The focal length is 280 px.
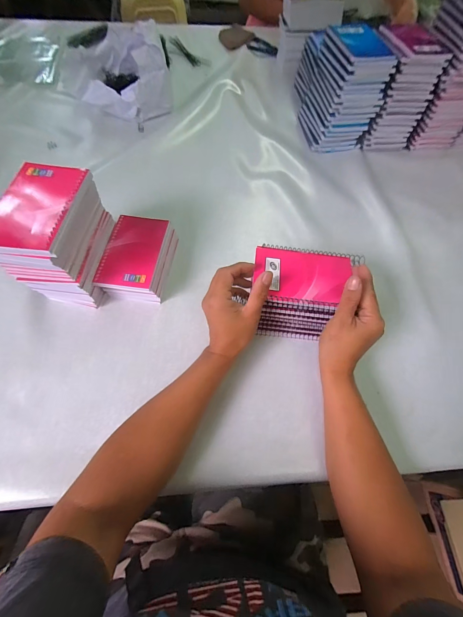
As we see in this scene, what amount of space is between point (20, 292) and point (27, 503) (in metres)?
0.28

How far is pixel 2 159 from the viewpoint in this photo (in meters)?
0.54

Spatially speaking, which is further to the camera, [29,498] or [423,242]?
[423,242]

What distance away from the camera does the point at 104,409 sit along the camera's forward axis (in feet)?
1.17

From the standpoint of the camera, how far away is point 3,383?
0.36m

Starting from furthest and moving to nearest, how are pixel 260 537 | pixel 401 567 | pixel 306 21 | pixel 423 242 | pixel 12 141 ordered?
pixel 306 21, pixel 12 141, pixel 423 242, pixel 260 537, pixel 401 567

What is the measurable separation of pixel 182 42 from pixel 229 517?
1170 millimetres

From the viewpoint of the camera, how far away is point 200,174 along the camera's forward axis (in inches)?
22.89

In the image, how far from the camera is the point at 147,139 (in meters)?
0.61

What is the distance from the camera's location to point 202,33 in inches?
33.24

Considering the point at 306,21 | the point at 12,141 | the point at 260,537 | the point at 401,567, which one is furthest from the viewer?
the point at 306,21

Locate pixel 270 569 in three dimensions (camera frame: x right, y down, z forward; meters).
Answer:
(0.050, 0.335, 0.354)

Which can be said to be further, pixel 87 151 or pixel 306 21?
pixel 306 21

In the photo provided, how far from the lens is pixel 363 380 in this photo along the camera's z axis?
0.39m

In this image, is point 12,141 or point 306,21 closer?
point 12,141

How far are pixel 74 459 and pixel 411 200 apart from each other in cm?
71.3

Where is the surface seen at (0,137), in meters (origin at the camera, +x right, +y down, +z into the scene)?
(-0.480, -0.355, 0.572)

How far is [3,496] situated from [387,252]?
2.094 ft

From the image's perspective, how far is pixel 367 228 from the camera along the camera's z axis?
1.693 feet

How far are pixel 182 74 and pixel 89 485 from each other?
896 mm

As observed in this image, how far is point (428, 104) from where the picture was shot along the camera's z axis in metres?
0.55

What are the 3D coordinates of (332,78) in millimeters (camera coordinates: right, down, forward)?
(194, -443, 532)

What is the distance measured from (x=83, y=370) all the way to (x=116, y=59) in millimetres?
737
